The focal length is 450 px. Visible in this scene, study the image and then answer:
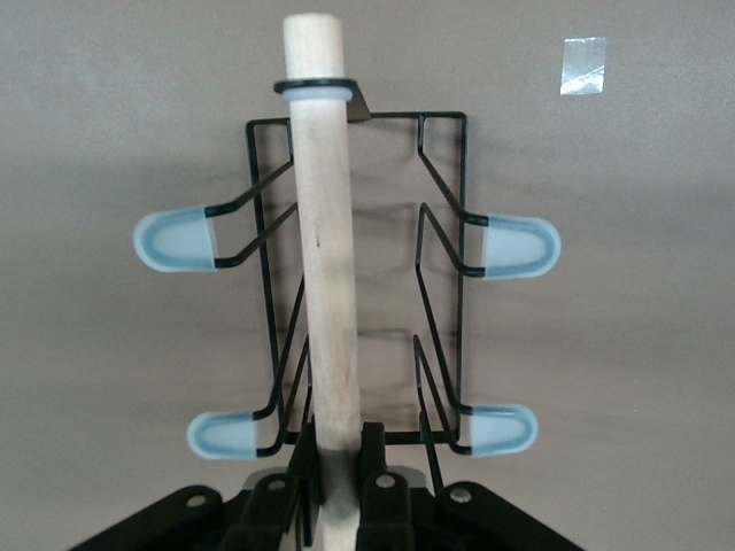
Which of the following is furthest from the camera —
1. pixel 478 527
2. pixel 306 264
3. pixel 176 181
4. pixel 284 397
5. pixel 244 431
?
pixel 284 397

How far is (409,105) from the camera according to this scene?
266 millimetres

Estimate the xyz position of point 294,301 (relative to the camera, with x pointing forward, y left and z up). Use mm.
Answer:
(307, 53, -14)

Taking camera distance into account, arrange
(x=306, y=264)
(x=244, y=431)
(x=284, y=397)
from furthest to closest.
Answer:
(x=284, y=397) > (x=244, y=431) > (x=306, y=264)

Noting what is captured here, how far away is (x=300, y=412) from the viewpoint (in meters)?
0.332

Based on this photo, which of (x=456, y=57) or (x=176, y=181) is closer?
(x=456, y=57)

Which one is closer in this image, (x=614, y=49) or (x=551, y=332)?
(x=614, y=49)

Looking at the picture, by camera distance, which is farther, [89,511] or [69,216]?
[89,511]

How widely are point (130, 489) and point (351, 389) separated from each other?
329 millimetres

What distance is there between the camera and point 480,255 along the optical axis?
0.292 m

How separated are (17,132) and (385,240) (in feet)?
0.802

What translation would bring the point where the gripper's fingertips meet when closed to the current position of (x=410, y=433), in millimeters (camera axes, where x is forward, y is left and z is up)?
(169, -40, -52)

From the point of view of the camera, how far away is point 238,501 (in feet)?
0.397

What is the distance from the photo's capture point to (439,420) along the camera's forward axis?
0.330 m

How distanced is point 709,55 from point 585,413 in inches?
9.42

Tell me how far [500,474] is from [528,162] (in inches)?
9.19

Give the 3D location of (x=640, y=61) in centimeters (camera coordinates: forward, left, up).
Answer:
(25.4, -15.5, 12.6)

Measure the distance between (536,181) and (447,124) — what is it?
66 mm

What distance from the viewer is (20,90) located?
274 millimetres

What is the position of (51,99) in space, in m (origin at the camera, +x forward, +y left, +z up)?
(0.274, 0.199, 0.113)

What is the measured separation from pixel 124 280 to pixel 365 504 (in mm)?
268

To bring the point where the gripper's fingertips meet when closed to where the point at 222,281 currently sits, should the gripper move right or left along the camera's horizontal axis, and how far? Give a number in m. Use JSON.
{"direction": "left", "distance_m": 0.092}

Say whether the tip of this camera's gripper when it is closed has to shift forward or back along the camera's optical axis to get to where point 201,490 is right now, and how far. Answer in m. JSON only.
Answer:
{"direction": "back", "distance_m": 0.051}

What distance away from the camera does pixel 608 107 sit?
262 mm

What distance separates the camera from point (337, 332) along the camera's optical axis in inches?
5.05

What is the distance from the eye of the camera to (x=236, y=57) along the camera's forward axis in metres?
0.263

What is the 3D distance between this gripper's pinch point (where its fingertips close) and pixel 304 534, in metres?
0.040
